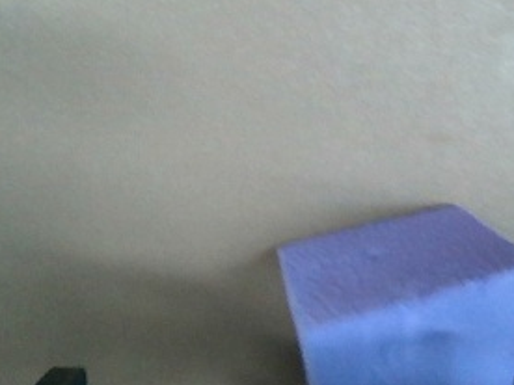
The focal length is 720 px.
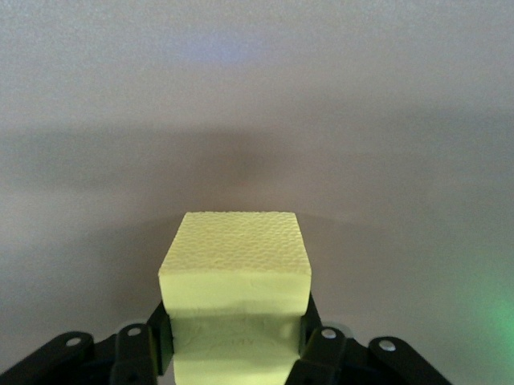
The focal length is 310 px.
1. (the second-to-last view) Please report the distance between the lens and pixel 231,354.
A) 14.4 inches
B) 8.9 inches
B
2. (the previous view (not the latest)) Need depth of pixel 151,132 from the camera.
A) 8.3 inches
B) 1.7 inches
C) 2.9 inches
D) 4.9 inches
A
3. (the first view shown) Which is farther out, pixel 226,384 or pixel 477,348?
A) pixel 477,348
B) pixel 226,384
B
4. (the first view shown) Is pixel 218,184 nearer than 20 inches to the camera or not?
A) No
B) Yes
B
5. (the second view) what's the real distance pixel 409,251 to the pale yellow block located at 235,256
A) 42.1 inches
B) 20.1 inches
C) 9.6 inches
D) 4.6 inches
D
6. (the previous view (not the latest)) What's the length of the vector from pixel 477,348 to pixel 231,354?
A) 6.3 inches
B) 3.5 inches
B
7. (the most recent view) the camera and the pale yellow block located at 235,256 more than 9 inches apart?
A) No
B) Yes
A
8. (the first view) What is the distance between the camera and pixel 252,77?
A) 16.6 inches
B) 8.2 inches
B
